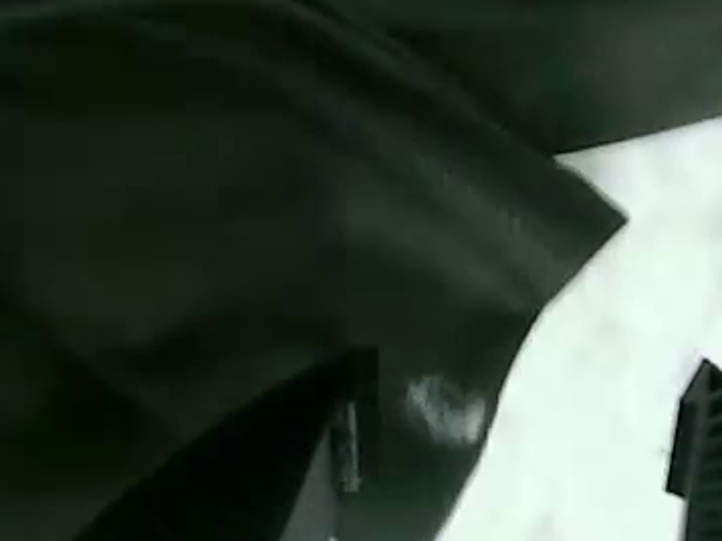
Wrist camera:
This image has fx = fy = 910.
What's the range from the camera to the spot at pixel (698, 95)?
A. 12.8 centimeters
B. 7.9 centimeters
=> A
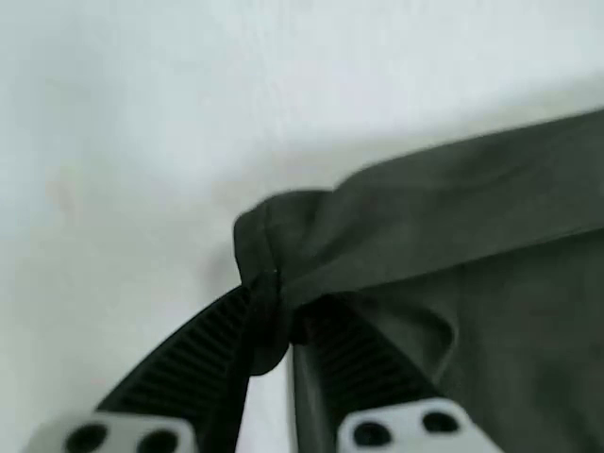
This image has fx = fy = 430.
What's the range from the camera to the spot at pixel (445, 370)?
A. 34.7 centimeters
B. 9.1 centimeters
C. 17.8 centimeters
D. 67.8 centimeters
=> C
